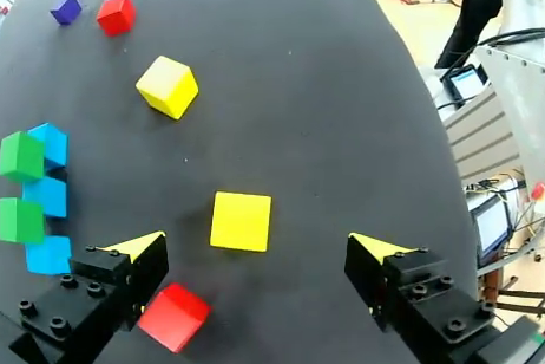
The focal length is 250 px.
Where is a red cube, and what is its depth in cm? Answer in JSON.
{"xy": [173, 314], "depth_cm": 11.1}
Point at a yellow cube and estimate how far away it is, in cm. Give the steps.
Location: (240, 219)
Edges: (213, 219), (269, 224)
Apparent size = sqrt((269 - 213)^2 + (224 - 219)^2) = 56 px
Actual size: about 3.0 cm
Distance = focal length * actual size / apparent size = 250 * 3.0 / 56 = 13.4 cm
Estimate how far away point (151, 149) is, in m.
0.174
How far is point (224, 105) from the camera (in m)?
0.183
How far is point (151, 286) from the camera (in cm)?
8.5
